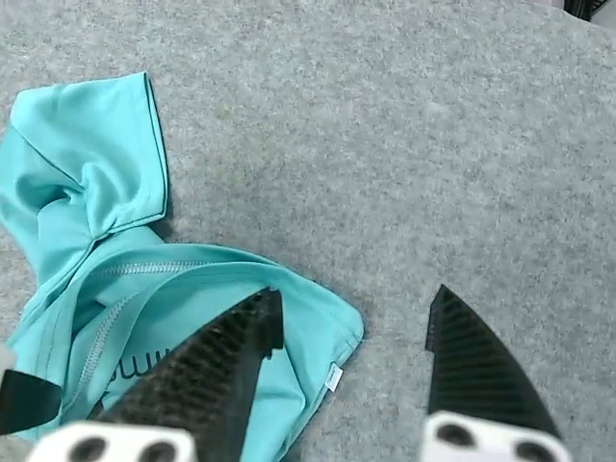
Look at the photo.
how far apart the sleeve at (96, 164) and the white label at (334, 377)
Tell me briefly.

approx 22.0 centimeters

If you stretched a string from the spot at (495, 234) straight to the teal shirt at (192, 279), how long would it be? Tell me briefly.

Roughly 20.5 centimeters.

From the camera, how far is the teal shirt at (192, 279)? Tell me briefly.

Maybe 28.2 centimeters.

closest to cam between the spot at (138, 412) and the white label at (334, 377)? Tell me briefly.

That's the spot at (138, 412).

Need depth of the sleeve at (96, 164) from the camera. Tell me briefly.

Roughly 30.9 centimeters from the viewpoint.

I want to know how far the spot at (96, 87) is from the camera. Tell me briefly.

The depth is 31.6 centimeters.

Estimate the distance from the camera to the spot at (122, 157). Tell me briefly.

The camera is 31.0 centimeters from the spot at (122, 157).

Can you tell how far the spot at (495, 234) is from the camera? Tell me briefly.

Roughly 29.9 centimeters from the viewpoint.

